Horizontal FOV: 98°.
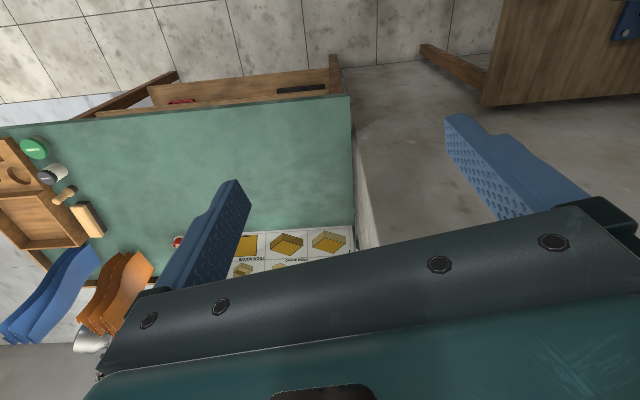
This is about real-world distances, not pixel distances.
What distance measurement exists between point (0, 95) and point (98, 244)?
1.278 m

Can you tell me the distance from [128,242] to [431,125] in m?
1.030

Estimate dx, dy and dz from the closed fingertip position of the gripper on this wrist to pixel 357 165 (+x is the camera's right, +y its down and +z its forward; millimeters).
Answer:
(88, -72, 582)

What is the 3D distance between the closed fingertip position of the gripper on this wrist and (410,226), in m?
0.310

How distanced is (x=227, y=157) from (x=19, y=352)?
406.7 centimetres

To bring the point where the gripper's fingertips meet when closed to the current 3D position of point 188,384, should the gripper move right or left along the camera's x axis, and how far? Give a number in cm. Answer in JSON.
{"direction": "left", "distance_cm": 3.4}

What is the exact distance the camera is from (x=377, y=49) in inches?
52.45

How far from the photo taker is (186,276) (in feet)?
0.335

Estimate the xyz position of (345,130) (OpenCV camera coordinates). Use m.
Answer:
(0.065, -0.176, 0.714)

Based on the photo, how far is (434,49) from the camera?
117.7 centimetres

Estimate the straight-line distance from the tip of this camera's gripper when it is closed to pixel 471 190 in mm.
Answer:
418

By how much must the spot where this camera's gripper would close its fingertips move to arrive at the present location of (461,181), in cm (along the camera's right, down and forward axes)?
(24.7, -1.5, 35.8)

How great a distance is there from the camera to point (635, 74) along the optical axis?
0.680 meters

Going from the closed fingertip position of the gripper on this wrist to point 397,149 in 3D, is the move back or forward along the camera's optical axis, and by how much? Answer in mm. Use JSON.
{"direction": "forward", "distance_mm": 483}

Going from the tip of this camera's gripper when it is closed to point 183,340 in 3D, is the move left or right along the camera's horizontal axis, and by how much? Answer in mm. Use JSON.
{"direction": "left", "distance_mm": 40}

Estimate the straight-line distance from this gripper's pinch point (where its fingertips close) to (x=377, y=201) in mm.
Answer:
347

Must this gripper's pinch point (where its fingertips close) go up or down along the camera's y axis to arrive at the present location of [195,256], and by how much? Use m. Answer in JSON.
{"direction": "down", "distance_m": 0.040}

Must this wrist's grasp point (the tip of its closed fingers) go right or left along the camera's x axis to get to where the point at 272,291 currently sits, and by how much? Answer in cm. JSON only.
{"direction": "left", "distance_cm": 2.0}

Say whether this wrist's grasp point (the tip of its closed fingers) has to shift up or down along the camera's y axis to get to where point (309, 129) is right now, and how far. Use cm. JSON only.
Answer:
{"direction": "up", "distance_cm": 16.1}

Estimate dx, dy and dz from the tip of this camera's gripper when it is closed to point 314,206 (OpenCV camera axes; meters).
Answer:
(-0.026, 0.038, 0.707)
